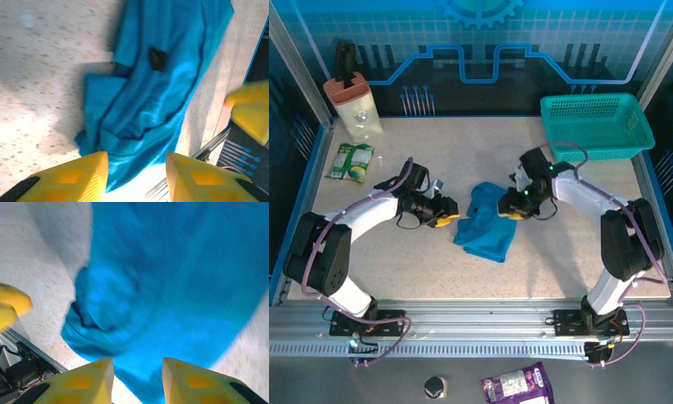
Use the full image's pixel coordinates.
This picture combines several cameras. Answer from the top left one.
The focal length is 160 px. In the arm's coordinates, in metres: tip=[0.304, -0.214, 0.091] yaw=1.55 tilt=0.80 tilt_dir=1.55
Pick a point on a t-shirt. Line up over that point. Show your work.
T-shirt: at (155, 84)
Spot straight below the gripper: (71, 110)
Error right in the picture ~ 0.063 m
Error up in the picture ~ 0.019 m
Picture right, in the arm's axes = (cos(yaw), sin(yaw)) = (cos(1.55), sin(1.55)) = (0.021, 1.000)
Picture up, in the arm's axes = (-sin(yaw), cos(yaw)) = (-1.000, 0.021)
Move = error right * picture right + error up * picture up = 0.063 * (0.021, 1.000) + 0.019 * (-1.000, 0.021) = (-0.018, 0.063) m
New position = tip + move = (0.304, -0.214) + (-0.018, 0.063) = (0.286, -0.151) m
Distance to move = sqrt((-0.018)**2 + 0.063**2) = 0.066 m
Lined up to begin with (within 0.02 m)? 0.066 >= 0.02, so no
